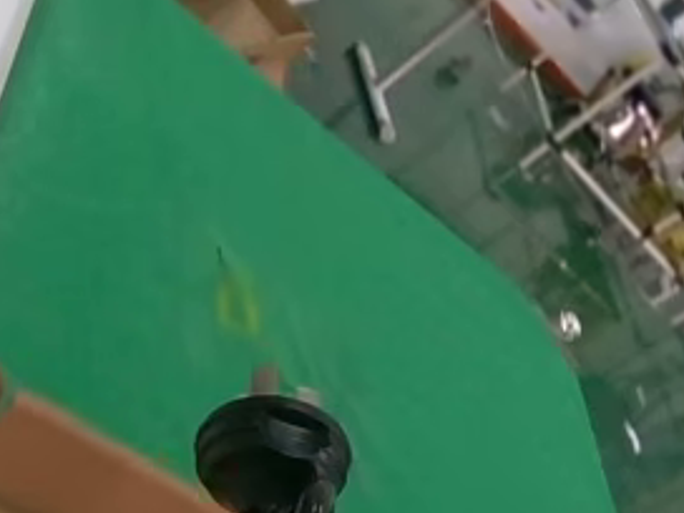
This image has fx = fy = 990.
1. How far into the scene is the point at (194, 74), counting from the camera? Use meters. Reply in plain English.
In camera coordinates, the point at (194, 74) has a depth of 0.73 m.
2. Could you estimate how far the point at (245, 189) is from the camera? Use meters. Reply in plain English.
The estimated depth of the point at (245, 189) from the camera is 0.68 m.
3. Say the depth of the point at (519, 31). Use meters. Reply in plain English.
The distance between the camera and the point at (519, 31) comes out to 5.46 m.
